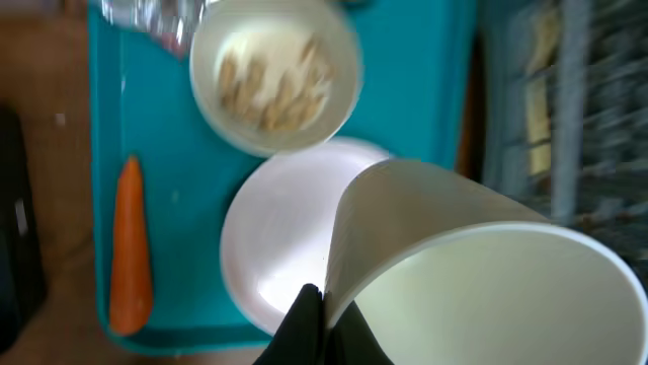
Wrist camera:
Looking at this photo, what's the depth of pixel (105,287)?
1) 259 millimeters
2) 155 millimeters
1

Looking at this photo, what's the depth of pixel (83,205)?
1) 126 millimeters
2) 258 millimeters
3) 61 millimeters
2

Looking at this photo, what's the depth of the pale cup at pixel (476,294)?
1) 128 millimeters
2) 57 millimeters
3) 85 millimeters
1

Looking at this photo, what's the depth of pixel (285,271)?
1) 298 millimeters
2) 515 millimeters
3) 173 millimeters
1

